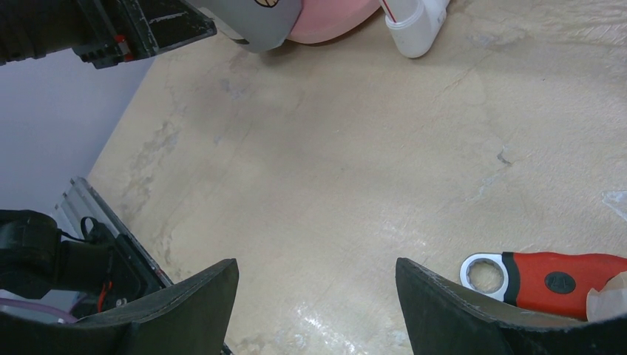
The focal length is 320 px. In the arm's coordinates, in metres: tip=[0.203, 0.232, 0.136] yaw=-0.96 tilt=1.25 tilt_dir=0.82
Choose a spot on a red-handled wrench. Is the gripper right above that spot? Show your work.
Red-handled wrench: pixel (549, 279)
Spot straight below the gripper: (405, 290)
Offset right in the image ≈ 0.092 m
Offset up in the image ≈ -0.003 m
Image right, in the arm's axes = (cos(yaw), sin(yaw)) = (cos(-0.96), sin(-0.96)) = (0.574, -0.819)
Image up, in the arm's axes = (-sin(yaw), cos(yaw)) = (0.819, 0.574)
Move = offset right × image right + offset up × image up = 0.092 × (0.574, -0.819) + (-0.003) × (0.819, 0.574) = (0.050, -0.077) m
New position = tip + move = (0.203, 0.232) + (0.050, -0.077) = (0.253, 0.155) m
Length of the move = √(0.050² + (-0.077)²) = 0.092 m
Lined up (within 0.02 m)? 0.092 ≥ 0.02, so no
